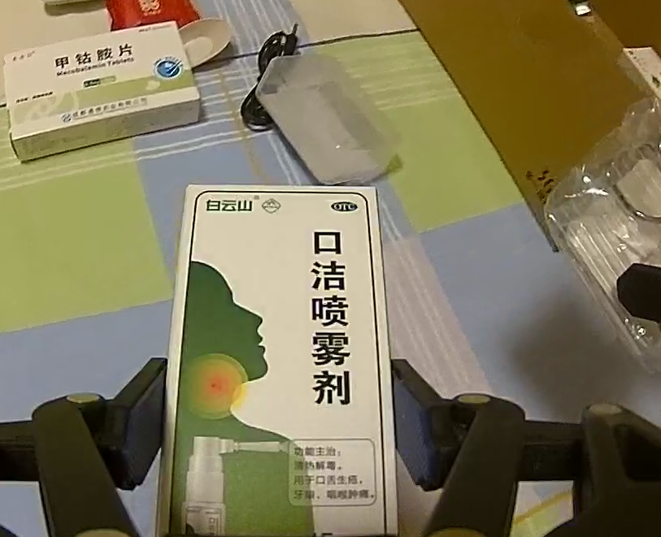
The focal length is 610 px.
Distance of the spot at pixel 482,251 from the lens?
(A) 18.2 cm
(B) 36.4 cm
B
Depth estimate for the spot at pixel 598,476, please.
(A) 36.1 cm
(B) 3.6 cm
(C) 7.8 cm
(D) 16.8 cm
C
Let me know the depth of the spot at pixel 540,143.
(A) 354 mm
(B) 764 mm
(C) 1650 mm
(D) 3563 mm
A
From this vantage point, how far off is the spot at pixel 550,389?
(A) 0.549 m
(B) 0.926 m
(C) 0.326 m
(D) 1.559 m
C
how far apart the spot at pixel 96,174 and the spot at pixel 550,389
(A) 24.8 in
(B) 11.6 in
B
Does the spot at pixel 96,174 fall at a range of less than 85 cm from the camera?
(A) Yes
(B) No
A
